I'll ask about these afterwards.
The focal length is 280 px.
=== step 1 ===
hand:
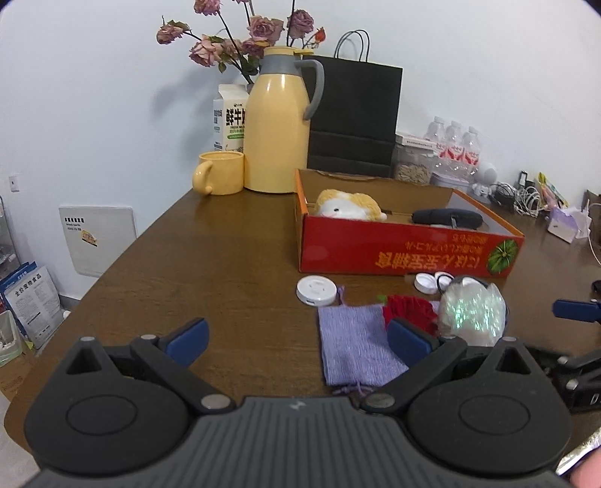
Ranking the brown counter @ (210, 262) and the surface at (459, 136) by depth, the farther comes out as the surface at (459, 136).
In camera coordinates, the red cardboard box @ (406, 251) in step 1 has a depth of 310 mm.
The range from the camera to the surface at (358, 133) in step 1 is 648 mm.
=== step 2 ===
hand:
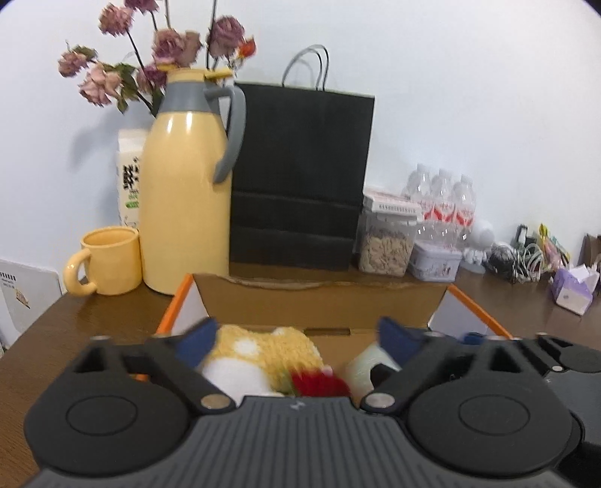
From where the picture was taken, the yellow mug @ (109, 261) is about 324 mm away.
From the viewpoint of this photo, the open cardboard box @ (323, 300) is 321 mm away.
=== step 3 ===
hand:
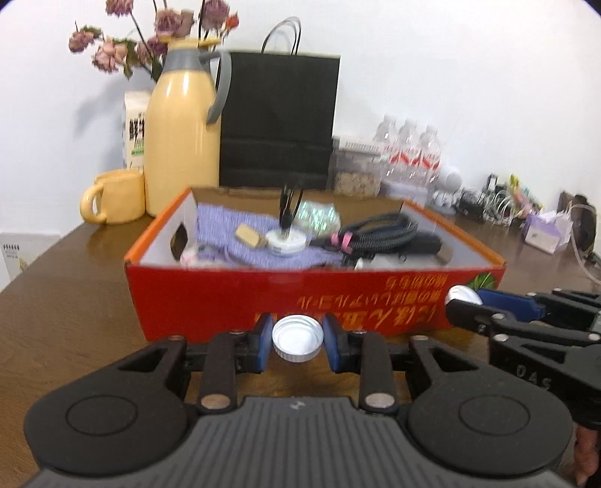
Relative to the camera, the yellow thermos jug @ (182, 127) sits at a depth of 387 mm.
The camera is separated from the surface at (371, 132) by 665 mm.
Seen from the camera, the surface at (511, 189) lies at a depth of 718 mm.
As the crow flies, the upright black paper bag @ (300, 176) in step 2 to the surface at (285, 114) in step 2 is 114 mm.
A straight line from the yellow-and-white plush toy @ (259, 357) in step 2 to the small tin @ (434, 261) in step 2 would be 440 mm long.
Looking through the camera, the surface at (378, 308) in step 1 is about 263 mm away.
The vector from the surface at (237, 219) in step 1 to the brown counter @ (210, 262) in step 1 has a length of 139 mm.
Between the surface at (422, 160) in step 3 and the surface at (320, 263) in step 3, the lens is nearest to the surface at (320, 263) in step 3.
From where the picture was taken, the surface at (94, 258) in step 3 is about 294 mm away.
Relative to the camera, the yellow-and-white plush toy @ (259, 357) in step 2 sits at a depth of 207 mm.
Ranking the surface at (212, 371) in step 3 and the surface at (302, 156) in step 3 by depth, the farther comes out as the surface at (302, 156) in step 3.
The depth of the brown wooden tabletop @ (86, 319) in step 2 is 277 mm.
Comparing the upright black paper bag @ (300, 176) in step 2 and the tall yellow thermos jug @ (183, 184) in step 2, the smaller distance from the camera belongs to the tall yellow thermos jug.
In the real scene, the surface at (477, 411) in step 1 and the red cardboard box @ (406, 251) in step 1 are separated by 277 mm, point to point.
